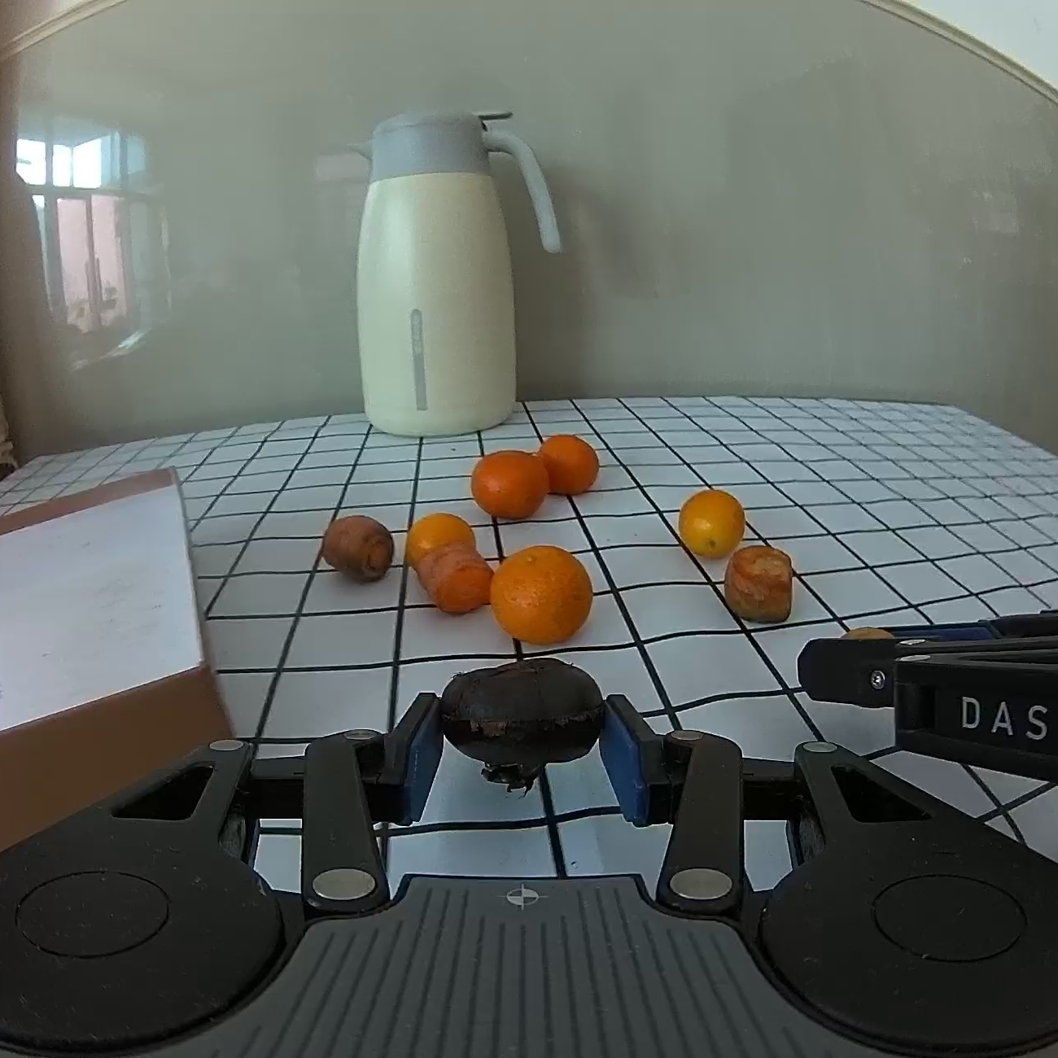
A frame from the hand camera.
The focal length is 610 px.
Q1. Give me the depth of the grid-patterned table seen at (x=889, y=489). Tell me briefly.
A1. It's 37.6 cm away.

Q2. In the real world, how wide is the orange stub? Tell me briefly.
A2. Probably around 2.7 cm.

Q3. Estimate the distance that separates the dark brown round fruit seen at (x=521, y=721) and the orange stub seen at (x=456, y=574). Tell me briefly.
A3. About 11.8 cm apart.

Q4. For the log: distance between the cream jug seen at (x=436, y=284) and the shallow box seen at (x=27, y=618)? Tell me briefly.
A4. 36.0 cm or so.

